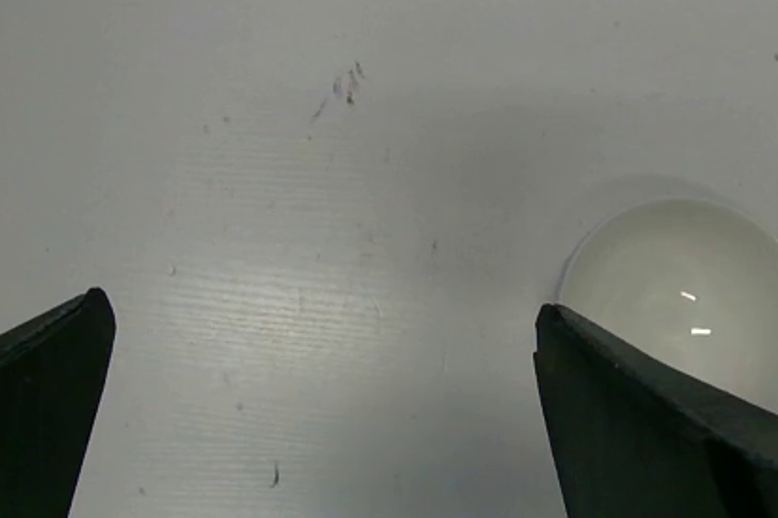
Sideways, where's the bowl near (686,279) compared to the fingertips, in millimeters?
Right 185 millimeters
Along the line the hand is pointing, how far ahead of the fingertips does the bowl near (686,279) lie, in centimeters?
15 centimeters
